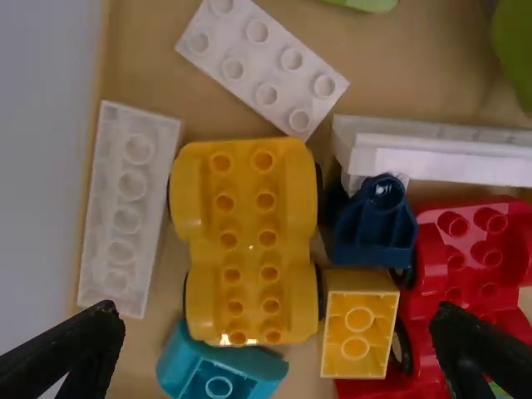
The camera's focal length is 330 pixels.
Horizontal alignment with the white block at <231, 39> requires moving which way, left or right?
Left, as far as I can tell.
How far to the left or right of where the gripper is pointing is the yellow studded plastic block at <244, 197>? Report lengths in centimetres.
From here, 1.2 cm left.
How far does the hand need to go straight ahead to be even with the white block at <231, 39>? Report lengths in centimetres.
7.8 cm forward.
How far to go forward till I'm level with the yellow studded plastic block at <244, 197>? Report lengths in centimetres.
5.3 cm.
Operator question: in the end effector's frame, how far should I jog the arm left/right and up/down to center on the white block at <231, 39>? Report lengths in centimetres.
Move 1.7 cm left and 7.4 cm up.
